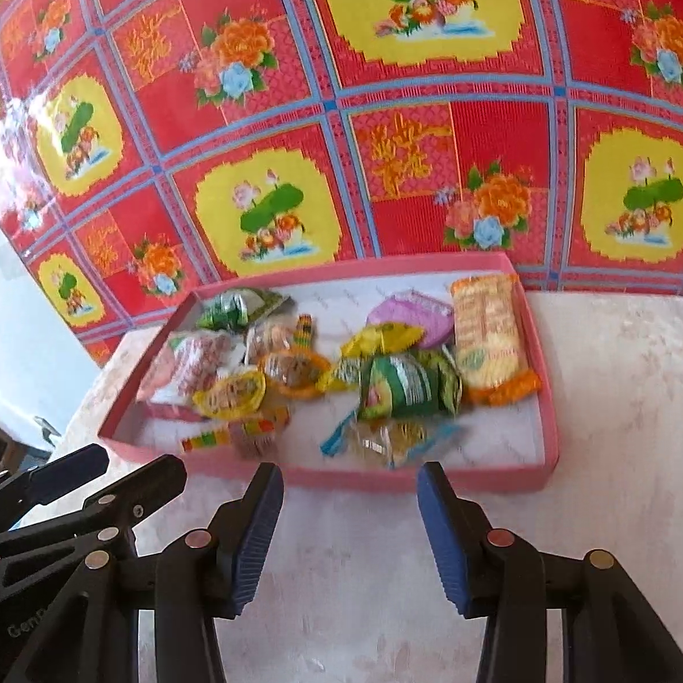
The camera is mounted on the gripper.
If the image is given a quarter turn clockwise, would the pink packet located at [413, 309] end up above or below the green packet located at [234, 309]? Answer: below
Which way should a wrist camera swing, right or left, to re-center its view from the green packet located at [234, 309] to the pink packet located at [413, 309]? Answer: right
